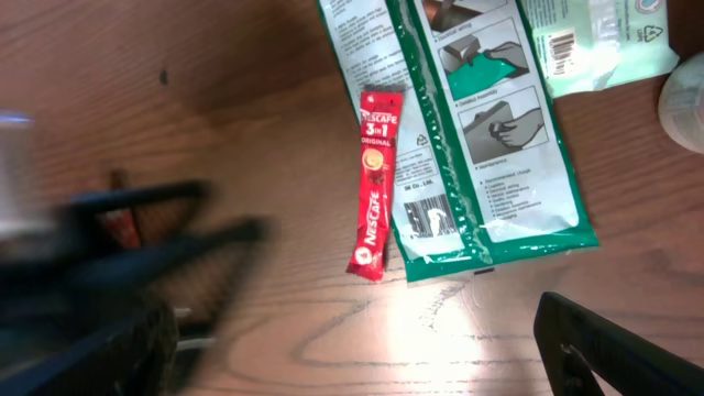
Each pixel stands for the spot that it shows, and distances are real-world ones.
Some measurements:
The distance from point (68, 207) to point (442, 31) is 254 mm.
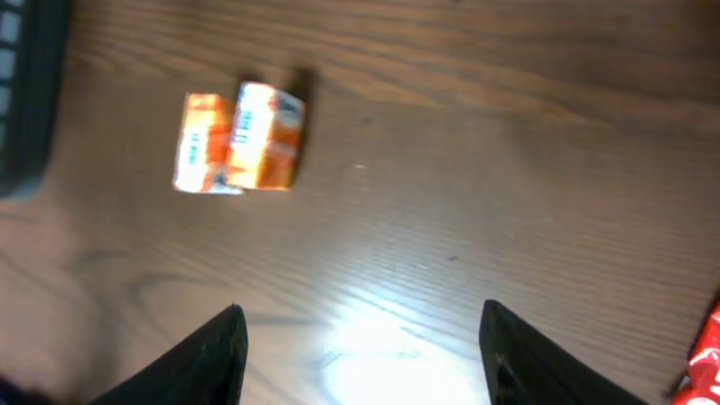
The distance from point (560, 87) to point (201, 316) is 343 mm.
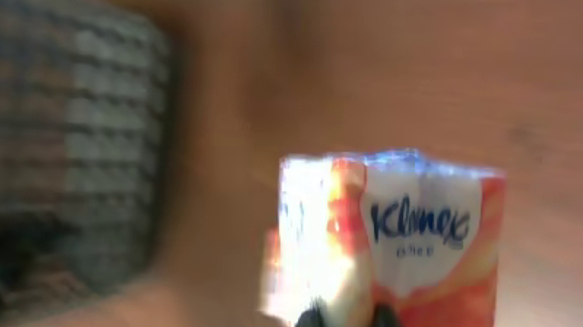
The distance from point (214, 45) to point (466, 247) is 516 mm.
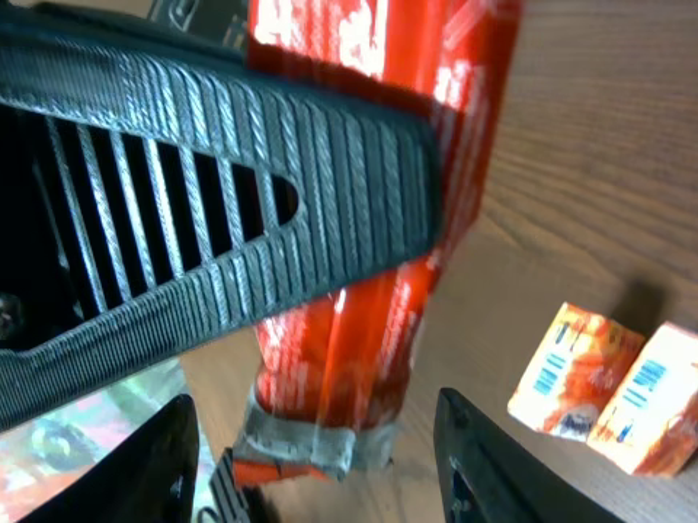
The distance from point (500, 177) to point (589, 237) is 101 mm.
